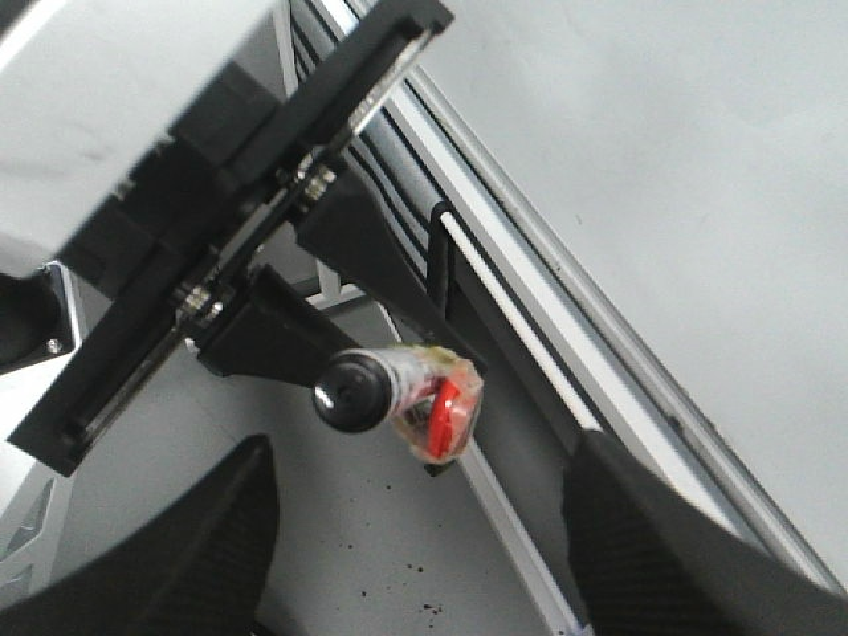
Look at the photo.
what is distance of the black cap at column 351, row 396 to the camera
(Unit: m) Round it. Around 0.11 m.
